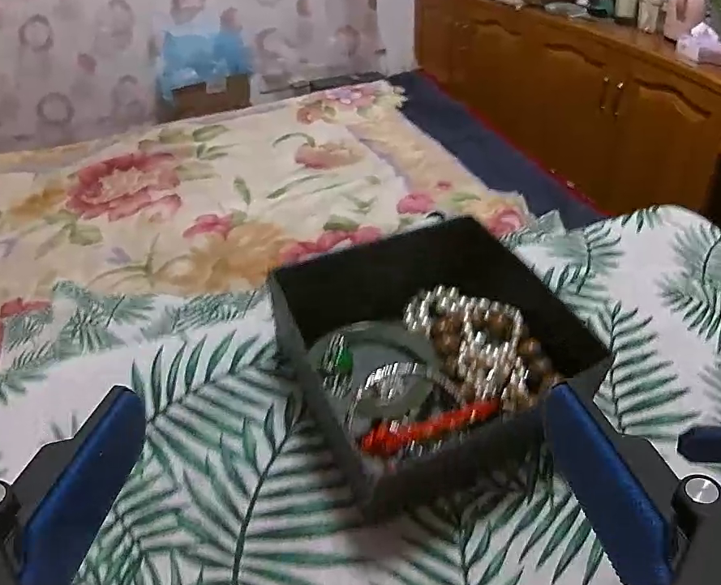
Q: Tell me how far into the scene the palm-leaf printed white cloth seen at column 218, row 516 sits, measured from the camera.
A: 8.3 in
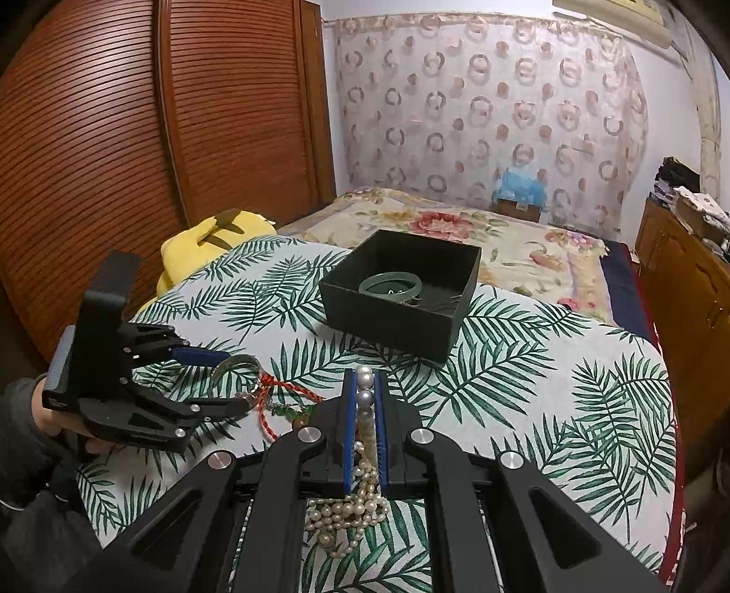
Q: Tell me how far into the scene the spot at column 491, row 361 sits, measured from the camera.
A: 9.5 in
